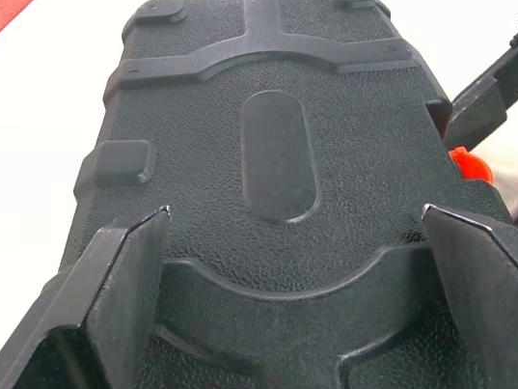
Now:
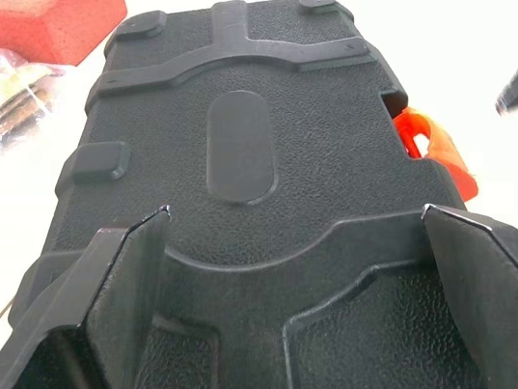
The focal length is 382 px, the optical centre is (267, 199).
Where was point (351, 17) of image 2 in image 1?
[388, 13]
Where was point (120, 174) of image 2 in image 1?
[146, 177]
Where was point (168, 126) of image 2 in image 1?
[197, 127]
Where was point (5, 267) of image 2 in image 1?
[11, 264]
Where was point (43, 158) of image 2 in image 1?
[49, 145]
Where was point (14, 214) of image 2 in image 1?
[20, 206]
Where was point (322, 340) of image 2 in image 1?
[376, 381]
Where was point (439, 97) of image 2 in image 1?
hidden
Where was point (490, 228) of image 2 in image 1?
on the gripper
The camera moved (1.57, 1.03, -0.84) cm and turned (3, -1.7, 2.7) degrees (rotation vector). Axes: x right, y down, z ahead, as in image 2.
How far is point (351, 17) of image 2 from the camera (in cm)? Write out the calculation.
In image 1: (388, 13)
Lens distortion: small
Corrected for the turn = (388, 13) rotated by (-3, 1.7, -2.7) degrees = (389, 30)
Shift in x = 389 − 351 = 38 px
Pixels from centre = 389 − 267 = 122 px
Depth = (focal length × move right − pixels from centre × move ahead) ÷ shift = (382 × 1.57 − 122 × (-0.84)) ÷ 38 = (599.74 − (-102.48)) ÷ 38 = 702.22 ÷ 38 = 18.5 cm
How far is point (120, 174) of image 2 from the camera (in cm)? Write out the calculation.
In image 1: (146, 177)
Lens distortion: small
Corrected for the turn = (146, 177) rotated by (-3, 1.7, -2.7) degrees = (158, 203)
Shift in x = 158 − 120 = 38 px
Pixels from centre = 158 − 267 = -109 px
Depth = (focal length × move right − pixels from centre × move ahead) ÷ shift = (382 × 1.57 − (-109) × (-0.84)) ÷ 38 = (599.74 − 91.56) ÷ 38 = 508.18 ÷ 38 = 13.4 cm
